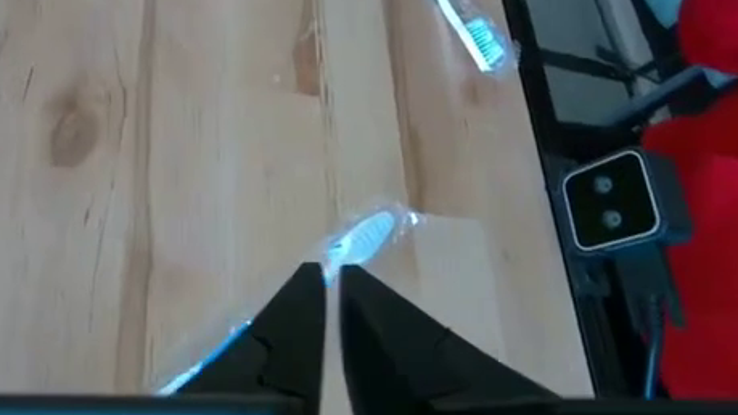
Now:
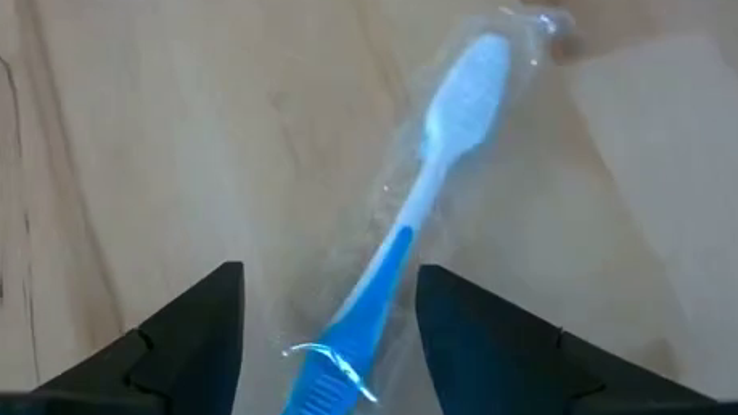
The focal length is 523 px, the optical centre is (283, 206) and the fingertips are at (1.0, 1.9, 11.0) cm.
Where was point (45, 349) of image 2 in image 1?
[104, 258]
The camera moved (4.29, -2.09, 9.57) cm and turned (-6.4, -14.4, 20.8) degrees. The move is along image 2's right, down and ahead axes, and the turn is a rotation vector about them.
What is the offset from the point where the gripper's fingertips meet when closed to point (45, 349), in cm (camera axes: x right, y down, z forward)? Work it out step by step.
Match in image 1: (104, 258)
Lens distortion: small
Without the rotation = (104, 258) rotated by (6.4, 14.4, -20.8) degrees = (258, 233)
Parallax in x = 258 - 45 = 213 px
Pixels from centre = 258 - 283 = -25 px
Depth = (focal length * move right - pixels from centre * move ahead) / parallax = (523 * 4.29 - (-25) * 9.57) / 213 = (2243.67 - (-239.25)) / 213 = 2482.92 / 213 = 11.7 cm
Right of the camera = (x - centre x) * depth / focal length = (45 - 283) * 11.7 / 523 = -5.3 cm
Down from the camera = (y - centre y) * depth / focal length = (349 - 206) * 11.7 / 523 = 3.2 cm
From the fingertips = (right, down, depth) - fingertips = (-5.3, 3.2, 11.7) - (1.0, 1.9, 11.0) = (-6.3, 1.3, 0.7) cm
Would the fingertips close on that exact spot? no
